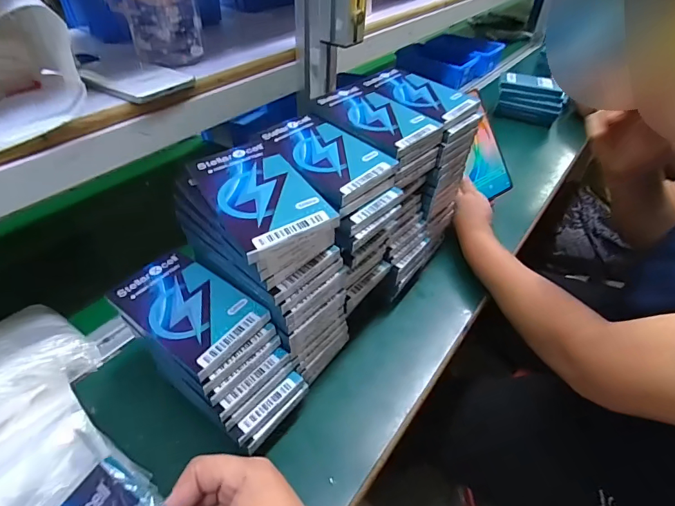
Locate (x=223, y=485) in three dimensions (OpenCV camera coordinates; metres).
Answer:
(-0.071, 0.144, 0.256)

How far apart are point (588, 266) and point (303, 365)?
2.798 ft

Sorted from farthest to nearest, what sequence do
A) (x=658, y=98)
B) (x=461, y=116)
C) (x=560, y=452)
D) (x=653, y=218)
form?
(x=658, y=98), (x=560, y=452), (x=653, y=218), (x=461, y=116)

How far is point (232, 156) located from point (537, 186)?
94.5cm

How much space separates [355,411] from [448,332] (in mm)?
153

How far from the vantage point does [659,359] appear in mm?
345

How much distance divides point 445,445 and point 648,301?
1.326 feet

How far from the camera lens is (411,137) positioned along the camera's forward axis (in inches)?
16.34

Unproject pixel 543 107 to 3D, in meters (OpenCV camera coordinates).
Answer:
(0.461, -0.324, 0.920)

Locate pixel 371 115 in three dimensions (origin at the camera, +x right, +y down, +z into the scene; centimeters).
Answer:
(3.7, -14.7, 44.1)

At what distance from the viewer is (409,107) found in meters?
0.463

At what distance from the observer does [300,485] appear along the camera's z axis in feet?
1.185

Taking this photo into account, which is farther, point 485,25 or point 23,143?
point 485,25

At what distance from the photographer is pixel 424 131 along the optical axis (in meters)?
0.423

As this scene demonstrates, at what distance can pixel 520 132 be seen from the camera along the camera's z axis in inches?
39.81

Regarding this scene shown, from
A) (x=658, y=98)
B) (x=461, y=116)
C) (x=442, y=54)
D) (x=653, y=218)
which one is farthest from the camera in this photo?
(x=442, y=54)

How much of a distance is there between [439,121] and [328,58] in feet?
0.623

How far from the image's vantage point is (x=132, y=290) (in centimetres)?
37.2

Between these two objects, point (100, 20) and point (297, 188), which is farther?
point (100, 20)

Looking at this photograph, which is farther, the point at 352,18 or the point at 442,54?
the point at 442,54

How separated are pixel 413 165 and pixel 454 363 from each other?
1.336ft

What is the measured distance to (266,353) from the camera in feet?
1.180

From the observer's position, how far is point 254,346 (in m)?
0.351
